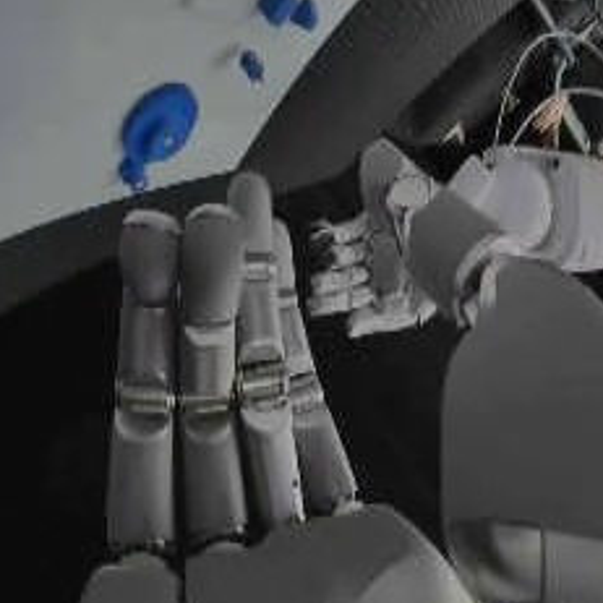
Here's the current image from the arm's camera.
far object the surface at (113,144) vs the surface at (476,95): The surface at (476,95)
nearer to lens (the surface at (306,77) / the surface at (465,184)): The surface at (465,184)
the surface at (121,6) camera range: 153 mm
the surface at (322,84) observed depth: 395 mm
